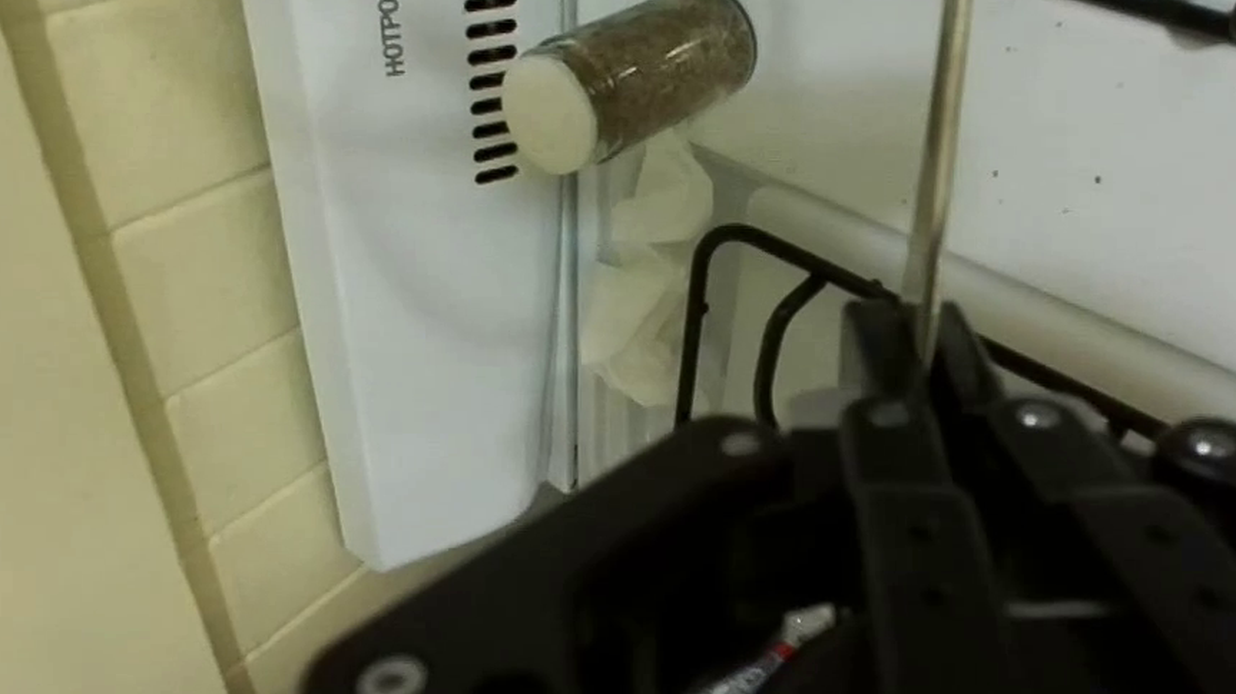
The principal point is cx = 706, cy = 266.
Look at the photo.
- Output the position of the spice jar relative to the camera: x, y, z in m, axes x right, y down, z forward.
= [-0.021, -0.062, 0.331]
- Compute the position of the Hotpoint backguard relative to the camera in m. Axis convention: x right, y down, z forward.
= [-0.122, -0.025, 0.415]
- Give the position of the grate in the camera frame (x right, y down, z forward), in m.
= [0.123, -0.075, 0.297]
